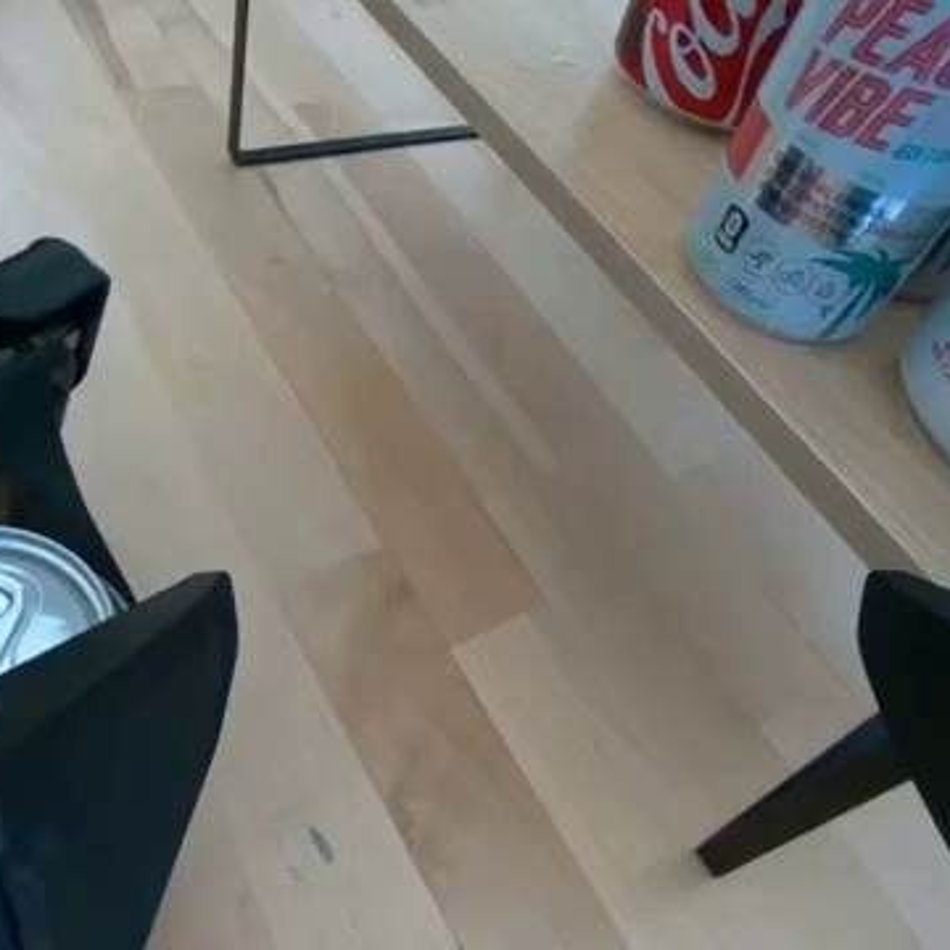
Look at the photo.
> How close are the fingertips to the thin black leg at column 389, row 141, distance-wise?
44.8cm
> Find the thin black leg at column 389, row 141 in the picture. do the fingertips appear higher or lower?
lower
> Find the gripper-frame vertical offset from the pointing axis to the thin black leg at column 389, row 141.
6.1cm up
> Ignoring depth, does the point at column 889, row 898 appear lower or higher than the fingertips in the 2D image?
lower
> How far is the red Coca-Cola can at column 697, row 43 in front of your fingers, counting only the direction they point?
19.7cm
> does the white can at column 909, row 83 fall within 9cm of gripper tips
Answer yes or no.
no
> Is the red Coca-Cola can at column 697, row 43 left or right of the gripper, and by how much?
6.2cm right
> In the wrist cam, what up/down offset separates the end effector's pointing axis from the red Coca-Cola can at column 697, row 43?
8.7cm up
